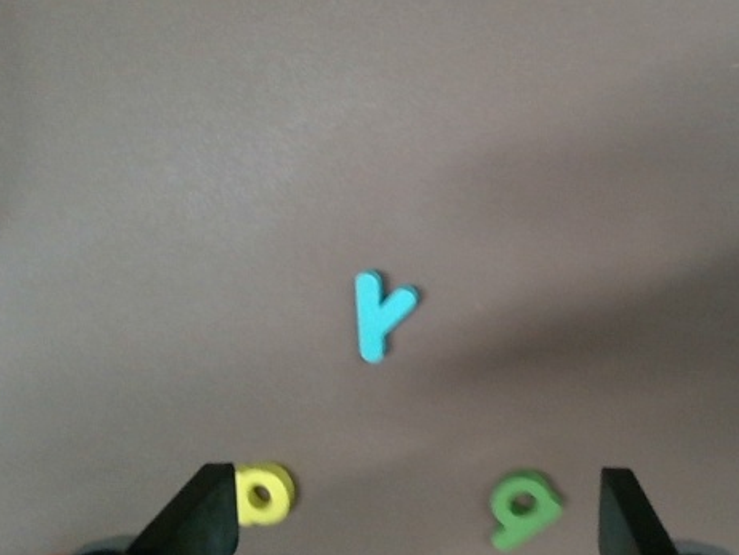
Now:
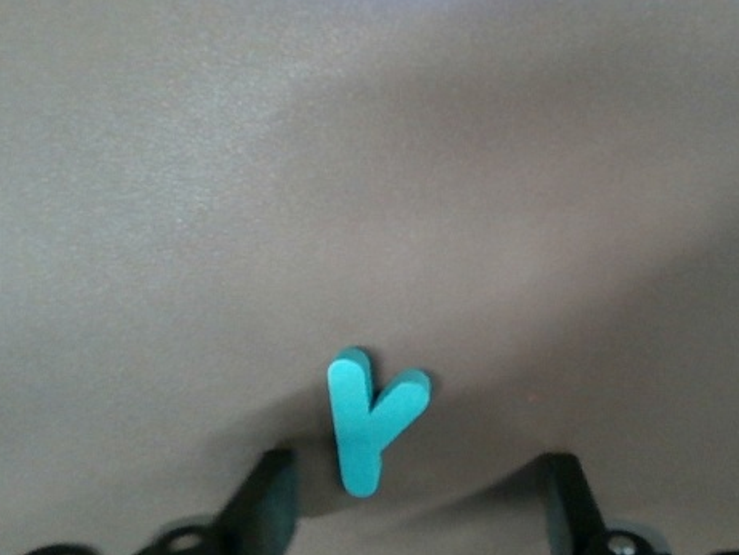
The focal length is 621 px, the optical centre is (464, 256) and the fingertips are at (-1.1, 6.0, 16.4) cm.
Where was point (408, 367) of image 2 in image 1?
[406, 283]
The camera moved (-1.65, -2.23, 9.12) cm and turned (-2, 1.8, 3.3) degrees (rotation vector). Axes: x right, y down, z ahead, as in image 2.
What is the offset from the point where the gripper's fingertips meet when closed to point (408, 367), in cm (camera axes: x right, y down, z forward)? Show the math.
Same point in image 1: (406, 283)
Lens distortion: small
Corrected for the turn = (406, 283) rotated by (2, -1.8, -3.3) degrees = (387, 265)
Shift in y = 265 − 367 = -102 px
Pixels from centre = 265 − 256 = 9 px
Depth = (focal length × move down − pixels from centre × move ahead) / shift = (621 × (-2.23) − 9 × 9.12) / (-102) = (-1384.83 − 82.08) / (-102) = -1466.91 / (-102) = 14.4 cm
Right of the camera = (x − centre x) × depth / focal length = (408 − 464) × 14.4 / 621 = -1.3 cm
Down from the camera = (y − centre y) × depth / focal length = (367 − 256) × 14.4 / 621 = 2.6 cm
From the fingertips = (right, down, depth) − fingertips = (-1.3, 2.6, 14.4) − (-1.1, 6.0, 16.4) = (-0.2, -3.4, -2.0) cm
Between the fingers? no
